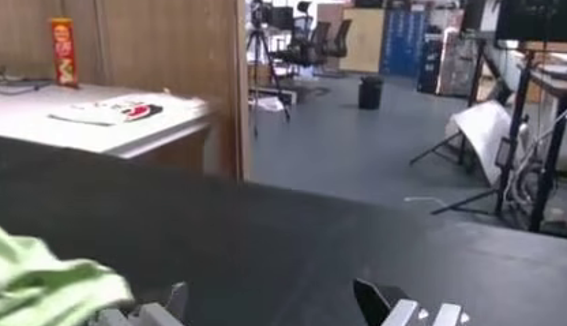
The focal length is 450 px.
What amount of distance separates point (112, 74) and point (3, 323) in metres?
1.43

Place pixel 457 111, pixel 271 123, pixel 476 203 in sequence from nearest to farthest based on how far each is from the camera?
pixel 476 203
pixel 271 123
pixel 457 111

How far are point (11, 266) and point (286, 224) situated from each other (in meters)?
0.29

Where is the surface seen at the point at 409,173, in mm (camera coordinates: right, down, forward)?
(860, 79, 3155)

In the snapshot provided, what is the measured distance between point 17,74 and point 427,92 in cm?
555.5

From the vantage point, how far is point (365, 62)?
7.20 meters

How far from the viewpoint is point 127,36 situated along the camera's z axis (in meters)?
1.54

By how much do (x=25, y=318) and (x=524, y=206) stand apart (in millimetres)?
2405

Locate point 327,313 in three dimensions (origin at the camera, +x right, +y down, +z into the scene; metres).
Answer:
(0.037, 0.126, 0.374)

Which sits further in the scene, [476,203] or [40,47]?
[476,203]

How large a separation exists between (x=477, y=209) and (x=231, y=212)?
2.31 m

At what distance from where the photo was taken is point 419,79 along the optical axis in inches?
259.54

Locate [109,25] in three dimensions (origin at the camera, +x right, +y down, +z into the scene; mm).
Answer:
(-604, -476, 1534)

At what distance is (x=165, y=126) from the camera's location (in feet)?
3.36

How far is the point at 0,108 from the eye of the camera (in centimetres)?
109.5

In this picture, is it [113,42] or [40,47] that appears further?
[40,47]

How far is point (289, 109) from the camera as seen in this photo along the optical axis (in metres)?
5.06

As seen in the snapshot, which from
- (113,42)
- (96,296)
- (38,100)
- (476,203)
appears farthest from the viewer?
(476,203)

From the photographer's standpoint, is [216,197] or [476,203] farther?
[476,203]

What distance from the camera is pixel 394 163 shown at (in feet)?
11.09

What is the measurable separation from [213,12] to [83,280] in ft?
4.18

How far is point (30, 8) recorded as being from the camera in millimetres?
1797

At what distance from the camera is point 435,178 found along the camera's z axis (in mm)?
3106
